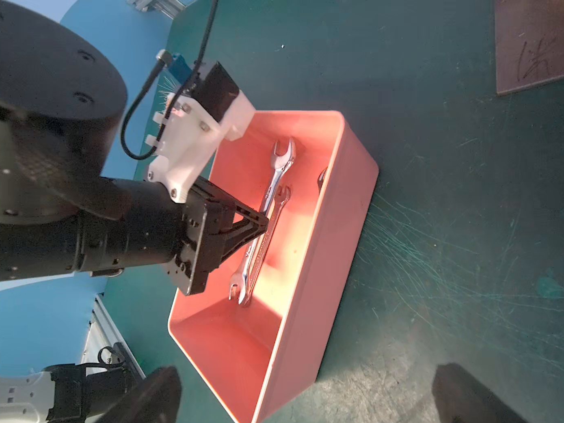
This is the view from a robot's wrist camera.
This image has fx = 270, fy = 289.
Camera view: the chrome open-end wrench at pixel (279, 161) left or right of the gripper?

Left.

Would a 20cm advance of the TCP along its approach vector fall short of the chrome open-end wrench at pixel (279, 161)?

Yes.

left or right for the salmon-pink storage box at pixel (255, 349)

Left.

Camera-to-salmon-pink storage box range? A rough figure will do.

About 31cm.

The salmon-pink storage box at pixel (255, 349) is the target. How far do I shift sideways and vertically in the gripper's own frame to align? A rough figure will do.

Left 5cm and down 15cm.

